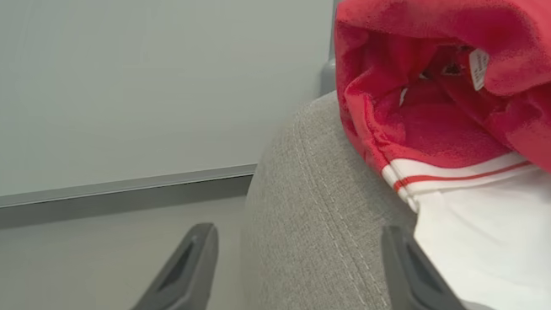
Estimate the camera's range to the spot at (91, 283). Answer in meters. Around 0.563 m
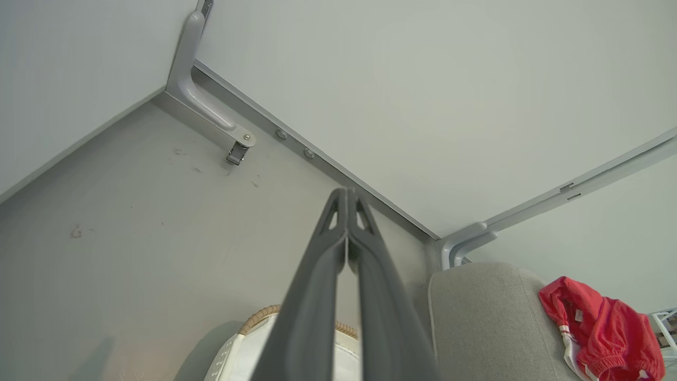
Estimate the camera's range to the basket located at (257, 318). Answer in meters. Around 0.342 m
